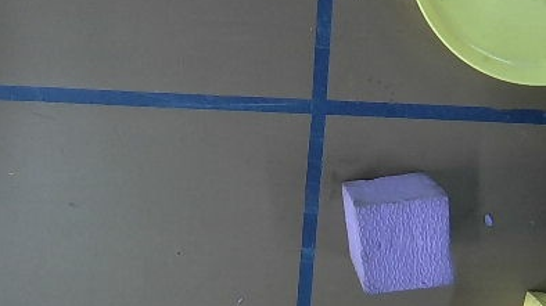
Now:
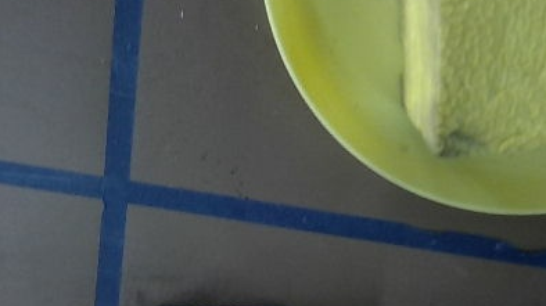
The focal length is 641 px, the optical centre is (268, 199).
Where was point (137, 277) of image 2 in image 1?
[331, 162]
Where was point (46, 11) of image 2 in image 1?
[278, 4]
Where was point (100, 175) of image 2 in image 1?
[309, 98]
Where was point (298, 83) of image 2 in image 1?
[430, 23]
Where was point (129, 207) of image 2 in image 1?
[327, 116]
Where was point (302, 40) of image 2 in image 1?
[427, 2]
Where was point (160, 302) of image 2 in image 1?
[345, 177]
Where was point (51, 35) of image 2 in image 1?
[281, 17]
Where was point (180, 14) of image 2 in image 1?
out of view
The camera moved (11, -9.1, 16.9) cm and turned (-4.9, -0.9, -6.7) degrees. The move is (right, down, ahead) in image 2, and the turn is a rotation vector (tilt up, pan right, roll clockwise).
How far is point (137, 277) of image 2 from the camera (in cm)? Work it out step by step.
In image 1: (331, 162)
Lens distortion: small
With the camera's turn undone = (331, 162) rotated by (4.9, 0.9, 6.7) degrees = (349, 115)
Parallax in x = 349 − 137 = 212 px
Pixels from centre = 349 − 268 = 81 px
Depth = (focal length × move right − pixels from centre × move ahead) / parallax = (641 × 11 − 81 × 16.9) / 212 = (7051 − 1368.9) / 212 = 5682.1 / 212 = 26.8 cm
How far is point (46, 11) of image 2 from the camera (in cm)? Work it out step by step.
In image 1: (278, 4)
Lens distortion: small
With the camera's turn undone = (278, 4) rotated by (4.9, 0.9, 6.7) degrees = (315, -54)
Parallax in x = 315 − 46 = 269 px
Pixels from centre = 315 − 268 = 47 px
Depth = (focal length × move right − pixels from centre × move ahead) / parallax = (641 × 11 − 47 × 16.9) / 269 = (7051 − 794.3) / 269 = 6256.7 / 269 = 23.3 cm
